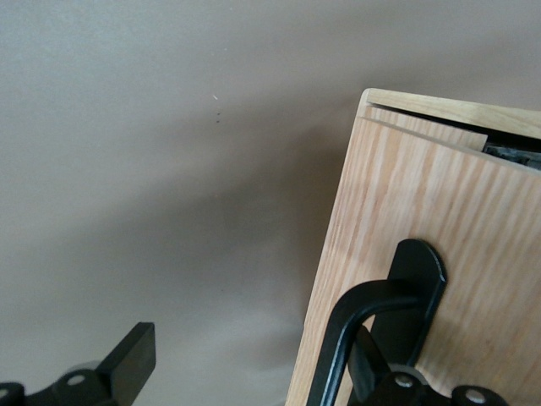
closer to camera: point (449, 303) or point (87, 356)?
Point (449, 303).
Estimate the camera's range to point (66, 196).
Approximately 317mm.
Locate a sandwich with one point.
Not in frame.
